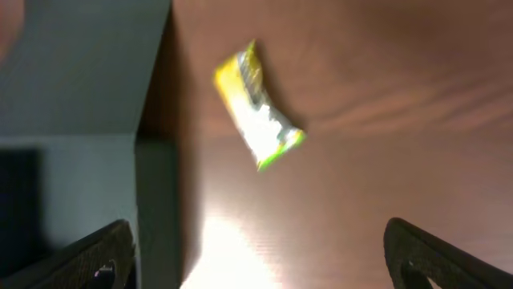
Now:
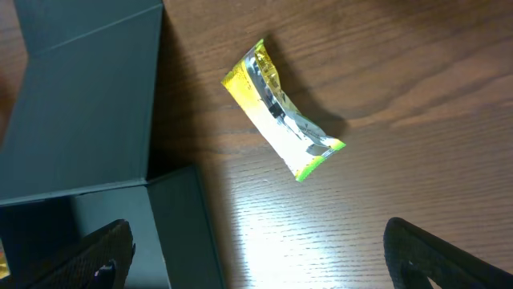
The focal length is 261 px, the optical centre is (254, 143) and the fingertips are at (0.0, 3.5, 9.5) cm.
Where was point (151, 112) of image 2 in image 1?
[150, 85]
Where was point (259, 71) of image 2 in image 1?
[247, 65]
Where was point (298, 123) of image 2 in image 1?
[272, 112]
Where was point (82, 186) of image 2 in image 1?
[75, 134]
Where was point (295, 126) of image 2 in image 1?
[269, 114]
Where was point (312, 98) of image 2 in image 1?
[285, 96]
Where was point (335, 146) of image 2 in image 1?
[297, 138]
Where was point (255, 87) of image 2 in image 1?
[242, 77]
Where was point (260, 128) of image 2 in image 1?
[238, 116]
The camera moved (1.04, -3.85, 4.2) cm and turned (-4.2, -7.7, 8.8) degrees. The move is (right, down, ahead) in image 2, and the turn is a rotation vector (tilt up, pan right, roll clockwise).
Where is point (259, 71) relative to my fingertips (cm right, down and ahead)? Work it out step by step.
Same point in image 1: (247, 65)
Lens distortion: small
With the camera's turn undone = (247, 65) rotated by (4.2, 7.7, -8.8) degrees = (269, 43)
Parallax in y = 43 − 71 = -28 px
Pixels from centre = 43 − 143 = -100 px
Depth = (focal length × move down − pixels from centre × move ahead) ÷ parallax = (261 × (-3.85) − (-100) × 4.2) ÷ (-28) = (-1004.85 − (-420)) ÷ (-28) = -584.85 ÷ (-28) = 20.9 cm
Right of the camera = (x − centre x) × depth ÷ focal length = (259 − 254) × 20.9 ÷ 261 = 0.4 cm
Down from the camera = (y − centre y) × depth ÷ focal length = (71 − 143) × 20.9 ÷ 261 = -5.8 cm
Offset = (right, down, depth) − fingertips = (0.4, -5.8, 20.9) − (0.0, 3.5, 9.5) = (0.4, -9.3, 11.4) cm
Would the fingertips close on that exact spot? no
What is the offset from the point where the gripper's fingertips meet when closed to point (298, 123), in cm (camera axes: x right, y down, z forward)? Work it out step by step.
Same point in image 1: (272, 112)
Lens distortion: small
With the camera's turn undone = (272, 112) rotated by (4.2, 7.7, -8.8) degrees = (301, 87)
Parallax in y = 87 − 123 = -36 px
Pixels from centre = 87 − 143 = -56 px
Depth = (focal length × move down − pixels from centre × move ahead) ÷ parallax = (261 × (-3.85) − (-56) × 4.2) ÷ (-36) = (-1004.85 − (-235.2)) ÷ (-36) = -769.65 ÷ (-36) = 21.4 cm
Right of the camera = (x − centre x) × depth ÷ focal length = (298 − 254) × 21.4 ÷ 261 = 3.6 cm
Down from the camera = (y − centre y) × depth ÷ focal length = (123 − 143) × 21.4 ÷ 261 = -1.6 cm
Offset = (right, down, depth) − fingertips = (3.6, -1.6, 21.4) − (0.0, 3.5, 9.5) = (3.6, -5.1, 11.9) cm
Would the fingertips close on that exact spot? no
